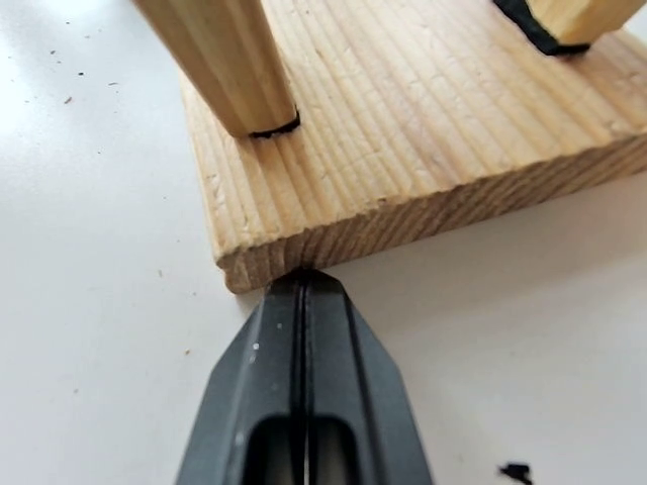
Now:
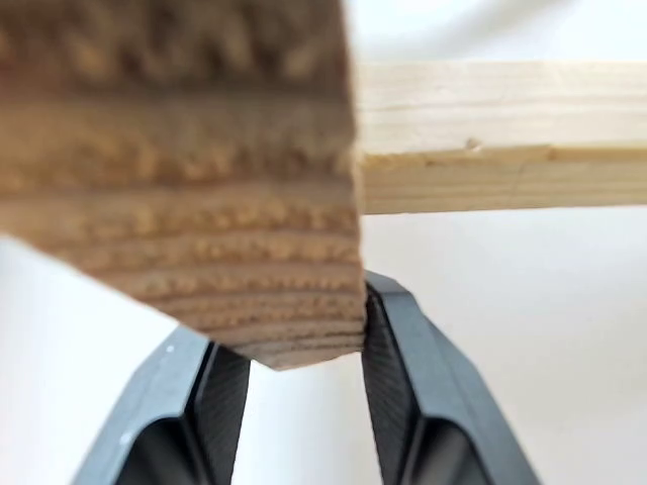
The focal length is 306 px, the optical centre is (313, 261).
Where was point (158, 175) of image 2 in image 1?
moved
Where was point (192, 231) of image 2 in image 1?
moved
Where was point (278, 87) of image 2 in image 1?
moved
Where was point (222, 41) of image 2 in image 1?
moved
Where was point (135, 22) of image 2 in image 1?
moved
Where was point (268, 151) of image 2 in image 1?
moved
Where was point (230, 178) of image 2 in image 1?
moved
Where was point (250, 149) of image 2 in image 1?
moved
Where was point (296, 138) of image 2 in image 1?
moved
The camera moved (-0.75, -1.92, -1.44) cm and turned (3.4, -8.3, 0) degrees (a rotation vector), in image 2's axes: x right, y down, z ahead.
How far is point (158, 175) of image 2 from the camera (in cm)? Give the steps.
Same point in image 1: it moved, so can't triangulate
Estimated depth: about 3.9 cm
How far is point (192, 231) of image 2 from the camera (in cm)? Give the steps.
Same point in image 1: it moved, so can't triangulate
Estimated depth: about 4.7 cm
